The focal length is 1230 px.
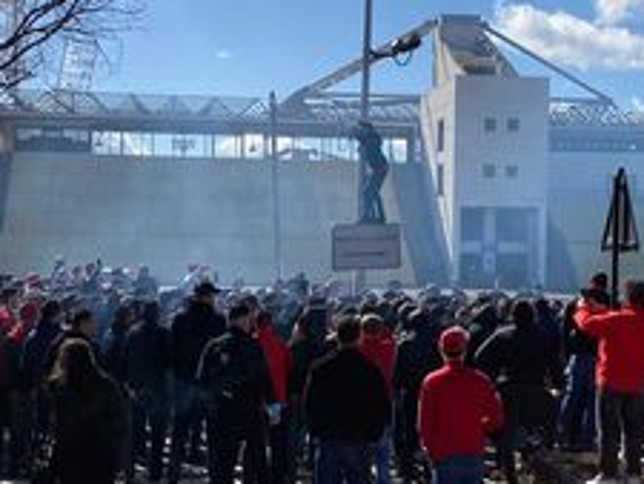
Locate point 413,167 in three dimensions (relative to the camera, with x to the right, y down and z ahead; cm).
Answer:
(545, -436, 7336)

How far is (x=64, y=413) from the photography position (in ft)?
27.0

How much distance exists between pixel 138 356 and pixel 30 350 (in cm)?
104

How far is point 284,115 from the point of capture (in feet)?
254

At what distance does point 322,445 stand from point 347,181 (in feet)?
214

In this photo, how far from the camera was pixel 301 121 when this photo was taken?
7579 cm

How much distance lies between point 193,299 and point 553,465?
3.74m

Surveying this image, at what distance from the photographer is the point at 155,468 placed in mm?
11916

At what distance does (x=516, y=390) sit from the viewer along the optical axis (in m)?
10.8

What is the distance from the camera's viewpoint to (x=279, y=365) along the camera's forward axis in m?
10.5

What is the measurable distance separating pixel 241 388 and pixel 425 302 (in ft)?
15.6

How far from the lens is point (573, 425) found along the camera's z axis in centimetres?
1249

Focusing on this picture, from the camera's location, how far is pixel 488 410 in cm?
798

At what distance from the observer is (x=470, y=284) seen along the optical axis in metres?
58.9

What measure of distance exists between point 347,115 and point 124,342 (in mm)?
67175

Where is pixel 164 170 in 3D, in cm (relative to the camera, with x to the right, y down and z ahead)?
(-941, -422, 7437)

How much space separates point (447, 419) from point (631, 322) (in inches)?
114

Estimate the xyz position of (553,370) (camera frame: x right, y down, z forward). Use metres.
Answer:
(2.30, 1.28, 12.08)
